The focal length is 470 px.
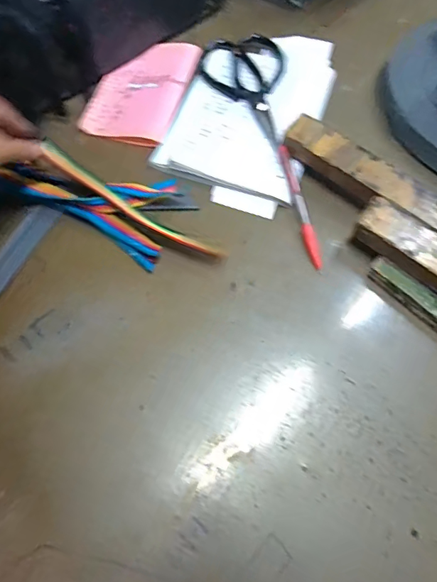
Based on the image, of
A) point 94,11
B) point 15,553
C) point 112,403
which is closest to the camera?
point 15,553

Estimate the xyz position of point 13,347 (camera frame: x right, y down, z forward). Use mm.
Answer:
(-177, 47, 409)

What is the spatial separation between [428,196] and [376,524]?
0.274 metres

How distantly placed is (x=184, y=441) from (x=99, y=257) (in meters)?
0.179

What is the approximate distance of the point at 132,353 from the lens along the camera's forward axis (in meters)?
0.417

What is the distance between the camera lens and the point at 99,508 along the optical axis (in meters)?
0.370

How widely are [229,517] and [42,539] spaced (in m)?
0.135

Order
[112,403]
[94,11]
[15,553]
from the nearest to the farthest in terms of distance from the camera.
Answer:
[15,553], [112,403], [94,11]

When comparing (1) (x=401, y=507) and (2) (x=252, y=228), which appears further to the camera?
(2) (x=252, y=228)

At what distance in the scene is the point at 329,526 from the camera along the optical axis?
361 millimetres

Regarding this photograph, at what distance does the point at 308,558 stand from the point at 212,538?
0.226 feet

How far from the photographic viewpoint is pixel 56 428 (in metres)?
0.392

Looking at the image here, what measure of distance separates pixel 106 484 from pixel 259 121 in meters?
0.374

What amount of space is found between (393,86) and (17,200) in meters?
0.419

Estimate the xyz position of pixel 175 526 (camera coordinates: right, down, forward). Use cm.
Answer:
(-3.2, 17.1, 36.5)

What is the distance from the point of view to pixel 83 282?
43.1 centimetres

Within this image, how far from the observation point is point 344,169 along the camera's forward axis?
1.421ft

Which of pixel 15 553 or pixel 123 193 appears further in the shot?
pixel 123 193

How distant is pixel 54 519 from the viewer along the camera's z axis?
0.364m

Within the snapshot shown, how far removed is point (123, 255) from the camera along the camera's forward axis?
1.435 ft

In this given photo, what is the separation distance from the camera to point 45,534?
359mm

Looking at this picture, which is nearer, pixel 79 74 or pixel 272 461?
pixel 272 461

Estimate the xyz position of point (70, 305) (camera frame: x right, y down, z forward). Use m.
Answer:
(-0.134, 0.012, 0.426)
